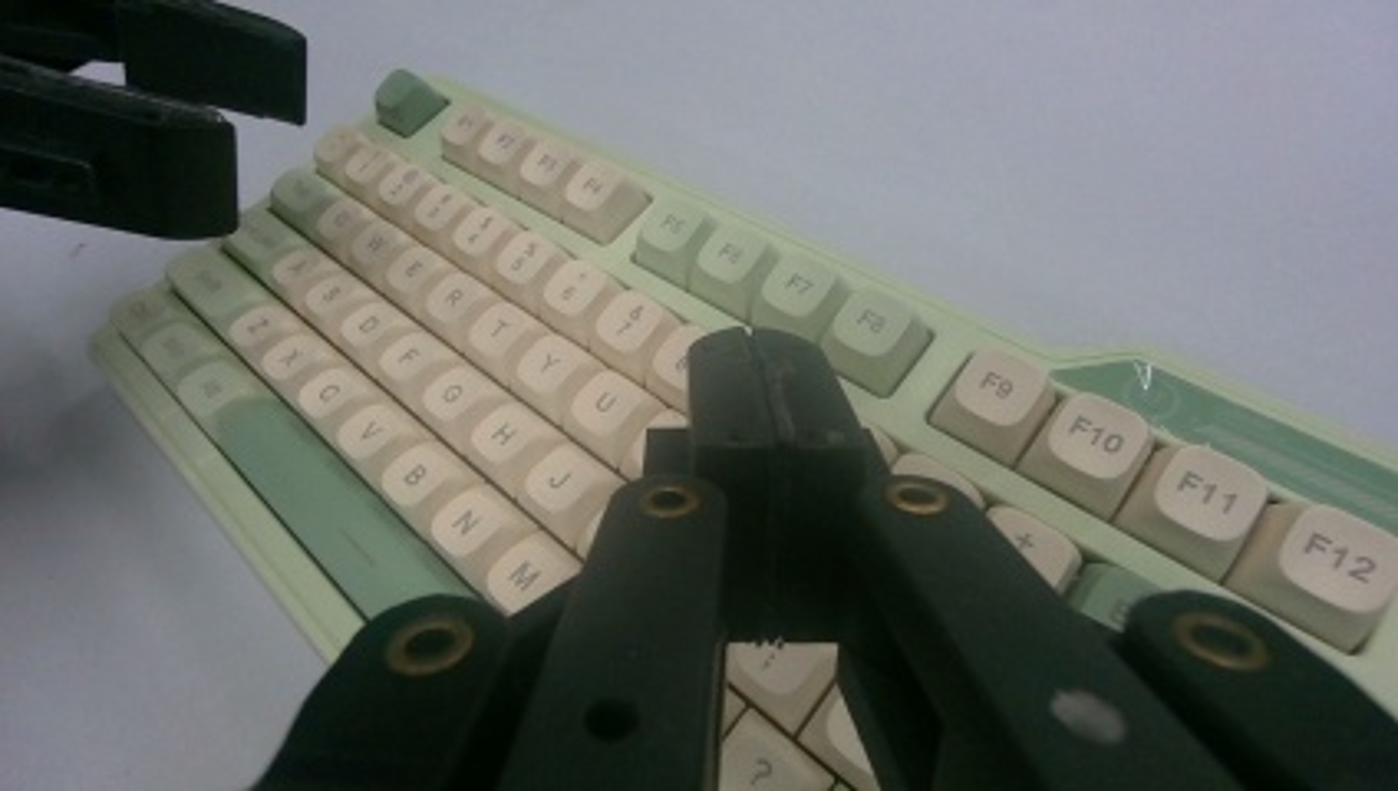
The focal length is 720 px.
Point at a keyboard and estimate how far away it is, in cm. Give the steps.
Pixel: (394, 364)
Edge pixels: (93, 348), (1305, 415)
Size in pixels = sqrt((1305 - 93)^2 + (415 - 348)^2) = 1214 px
Actual size: about 30.1 cm
Depth = focal length * actual size / size in pixels = 720 * 30.1 / 1214 = 17.9 cm
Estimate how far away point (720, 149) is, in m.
0.250
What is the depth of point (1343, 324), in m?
0.175
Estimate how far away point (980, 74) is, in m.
0.250
